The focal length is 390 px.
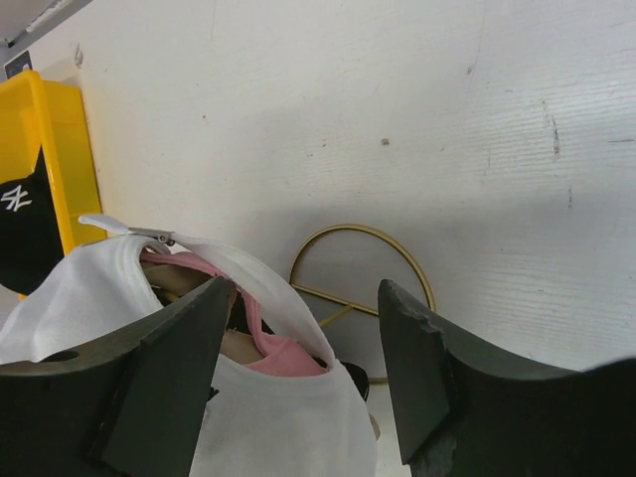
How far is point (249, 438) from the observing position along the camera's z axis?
5.78 inches

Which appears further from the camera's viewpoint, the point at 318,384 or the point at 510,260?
the point at 510,260

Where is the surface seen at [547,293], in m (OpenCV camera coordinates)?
(0.149, 0.032, 0.251)

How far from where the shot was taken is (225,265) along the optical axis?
189 mm

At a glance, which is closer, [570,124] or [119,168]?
[570,124]

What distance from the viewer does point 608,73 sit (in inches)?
8.31

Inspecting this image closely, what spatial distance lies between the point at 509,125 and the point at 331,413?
20.3cm

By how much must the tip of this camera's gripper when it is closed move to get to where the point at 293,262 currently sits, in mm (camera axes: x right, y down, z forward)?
(-17, 1, 223)

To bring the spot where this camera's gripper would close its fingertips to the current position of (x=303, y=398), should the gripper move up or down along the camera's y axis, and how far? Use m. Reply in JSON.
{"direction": "down", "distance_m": 0.048}

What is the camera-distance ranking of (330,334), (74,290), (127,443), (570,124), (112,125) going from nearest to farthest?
(127,443)
(74,290)
(570,124)
(330,334)
(112,125)

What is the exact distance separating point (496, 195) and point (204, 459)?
0.227 m

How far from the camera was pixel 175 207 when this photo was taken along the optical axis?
0.463 metres

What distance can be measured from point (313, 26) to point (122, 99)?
0.296 m

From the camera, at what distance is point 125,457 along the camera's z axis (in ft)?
0.250

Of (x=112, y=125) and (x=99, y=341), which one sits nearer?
(x=99, y=341)

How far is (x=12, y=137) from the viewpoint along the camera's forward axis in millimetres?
653

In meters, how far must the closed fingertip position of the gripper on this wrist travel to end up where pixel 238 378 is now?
0.044

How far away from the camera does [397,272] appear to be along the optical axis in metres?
0.310

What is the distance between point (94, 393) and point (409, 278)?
10.44 inches

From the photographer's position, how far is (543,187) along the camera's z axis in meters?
0.240

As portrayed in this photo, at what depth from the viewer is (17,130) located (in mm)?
657

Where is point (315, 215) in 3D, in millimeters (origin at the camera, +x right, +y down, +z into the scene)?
(-3, -26, 346)

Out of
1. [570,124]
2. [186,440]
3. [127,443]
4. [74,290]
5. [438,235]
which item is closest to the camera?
[127,443]

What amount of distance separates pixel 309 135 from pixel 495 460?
11.89 inches

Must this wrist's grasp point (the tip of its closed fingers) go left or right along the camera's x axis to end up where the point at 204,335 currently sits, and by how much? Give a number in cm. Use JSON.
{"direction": "left", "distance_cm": 2.9}

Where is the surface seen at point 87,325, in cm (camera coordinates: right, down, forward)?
(-9.1, 3.2, 15.2)

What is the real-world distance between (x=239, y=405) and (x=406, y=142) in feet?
0.704
